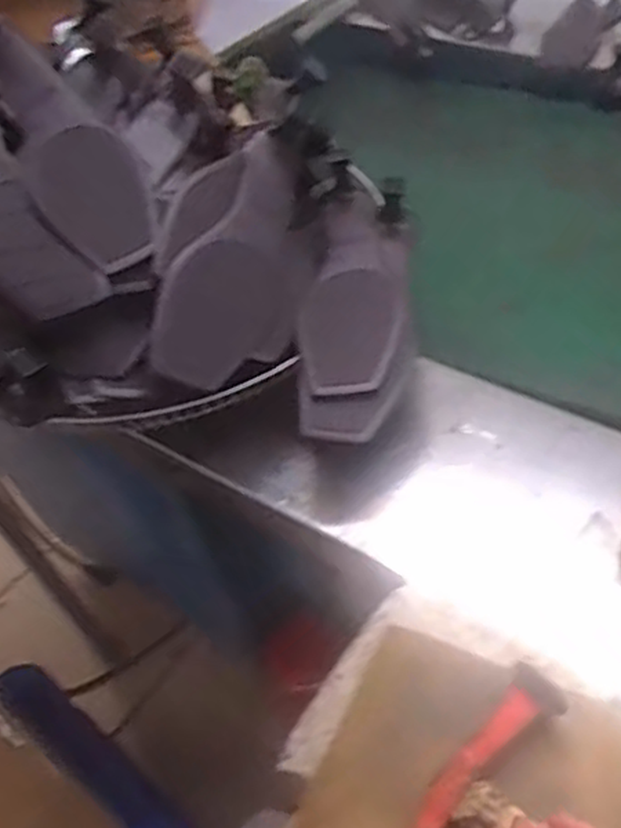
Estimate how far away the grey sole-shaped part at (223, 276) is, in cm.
59.1
